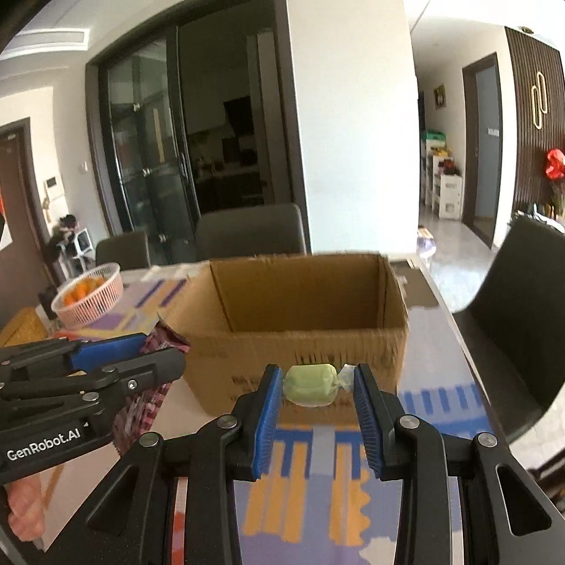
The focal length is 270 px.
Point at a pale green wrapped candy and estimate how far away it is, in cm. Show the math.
Position in the image: (311, 385)
Endpoints: (318, 364), (318, 407)
Size in pixels = 407 − 364 = 43 px
Actual size ≈ 1.9 cm
Distance from the camera = focal length × actual size ÷ size in pixels = 270 × 1.9 ÷ 43 = 11.9 cm
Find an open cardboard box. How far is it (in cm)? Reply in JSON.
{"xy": [296, 343], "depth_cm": 21.0}
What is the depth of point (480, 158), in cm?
255.9
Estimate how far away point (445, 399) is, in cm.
29.9
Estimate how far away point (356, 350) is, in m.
0.210
